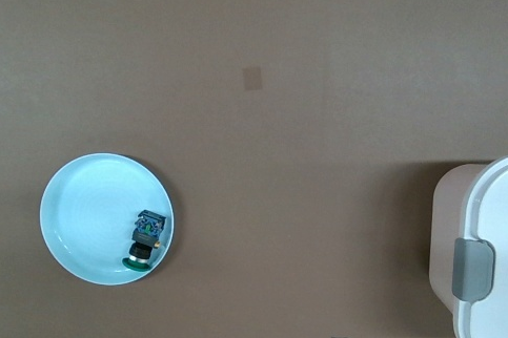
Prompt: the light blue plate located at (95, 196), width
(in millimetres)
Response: 183

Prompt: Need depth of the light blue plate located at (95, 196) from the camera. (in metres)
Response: 0.566

